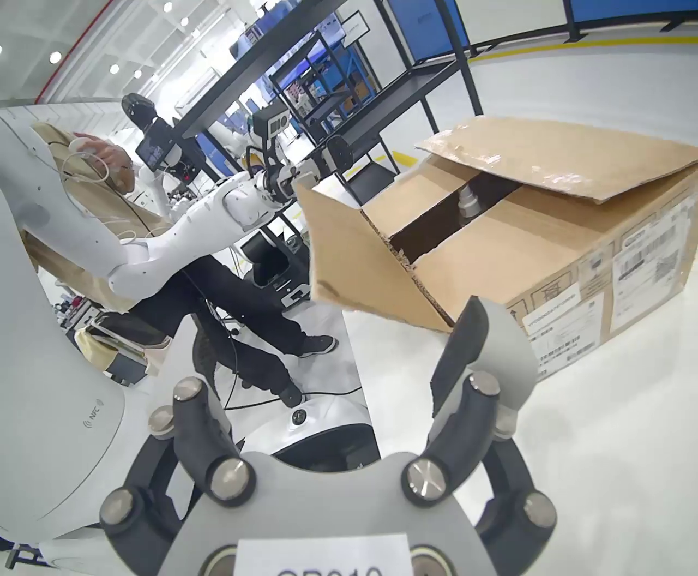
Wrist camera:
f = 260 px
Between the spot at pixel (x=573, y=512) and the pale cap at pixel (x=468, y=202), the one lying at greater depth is the pale cap at pixel (x=468, y=202).
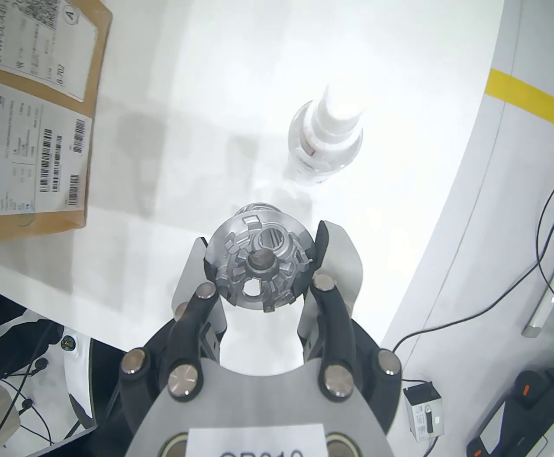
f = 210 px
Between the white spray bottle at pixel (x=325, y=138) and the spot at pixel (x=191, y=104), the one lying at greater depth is the spot at pixel (x=191, y=104).
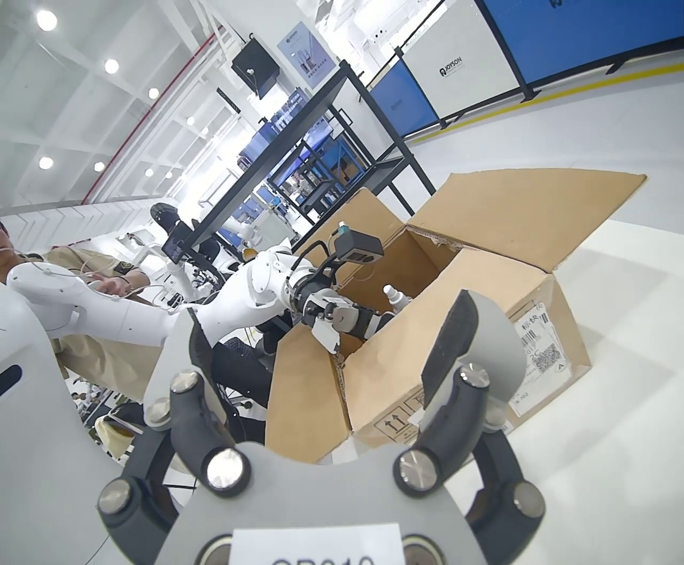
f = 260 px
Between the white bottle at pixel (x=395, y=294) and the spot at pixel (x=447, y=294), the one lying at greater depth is the white bottle at pixel (x=395, y=294).
